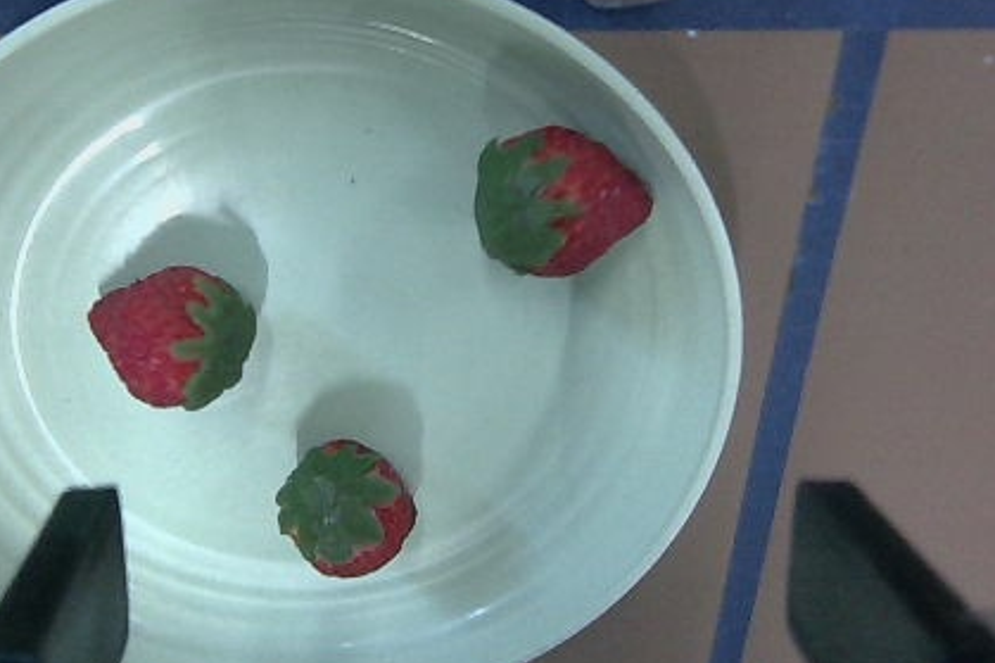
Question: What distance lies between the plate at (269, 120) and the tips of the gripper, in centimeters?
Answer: About 10.4 centimeters straight-line.

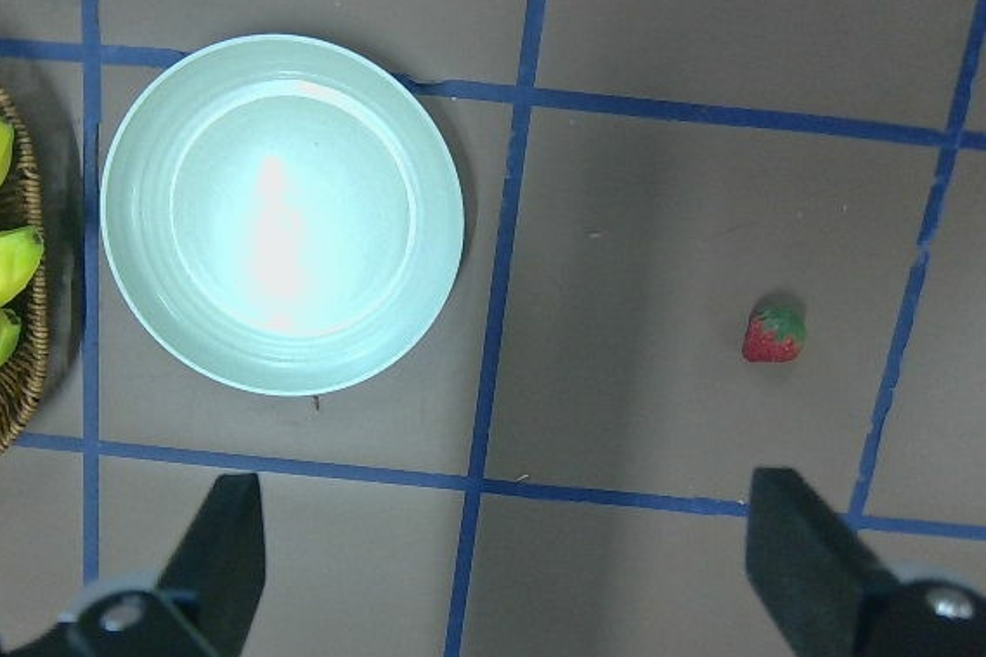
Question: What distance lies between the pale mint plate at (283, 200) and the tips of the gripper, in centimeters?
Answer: About 32.3 centimeters straight-line.

